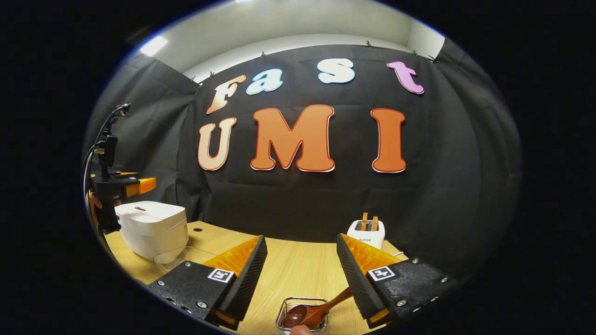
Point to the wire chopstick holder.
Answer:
(281, 321)

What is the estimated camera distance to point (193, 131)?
821 mm

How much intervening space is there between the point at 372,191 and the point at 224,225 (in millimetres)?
811

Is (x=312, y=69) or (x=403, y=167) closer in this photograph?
(x=403, y=167)

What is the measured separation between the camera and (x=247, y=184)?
67.3cm

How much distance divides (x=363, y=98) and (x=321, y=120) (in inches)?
9.41

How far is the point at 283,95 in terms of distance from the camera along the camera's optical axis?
25.13 inches

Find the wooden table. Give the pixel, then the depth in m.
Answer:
[298, 270], 0.398 m

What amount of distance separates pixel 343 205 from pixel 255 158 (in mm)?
450

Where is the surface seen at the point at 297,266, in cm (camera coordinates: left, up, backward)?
(0.6, -38.1, -42.0)

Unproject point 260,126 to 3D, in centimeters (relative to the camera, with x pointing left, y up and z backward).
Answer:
(18.3, 23.8, -64.8)

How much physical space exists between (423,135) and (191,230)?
1.338m

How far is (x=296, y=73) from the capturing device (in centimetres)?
63.4

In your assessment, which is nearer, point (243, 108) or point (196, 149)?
point (243, 108)

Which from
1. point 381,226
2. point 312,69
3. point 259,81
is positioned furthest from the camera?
point 259,81

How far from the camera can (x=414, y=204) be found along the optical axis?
496mm

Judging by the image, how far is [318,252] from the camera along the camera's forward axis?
53.0 cm

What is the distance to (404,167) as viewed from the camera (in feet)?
1.659

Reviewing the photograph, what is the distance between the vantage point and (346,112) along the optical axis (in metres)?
0.558
